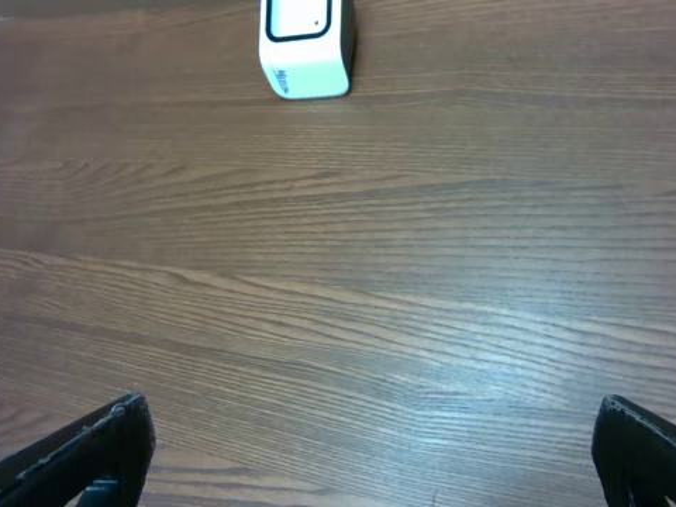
3D distance between point (387, 245) and point (144, 33) - 492 mm
3D distance between point (307, 286) and point (304, 327) - 39 mm
3D distance between point (403, 268) and point (627, 372) - 192 mm
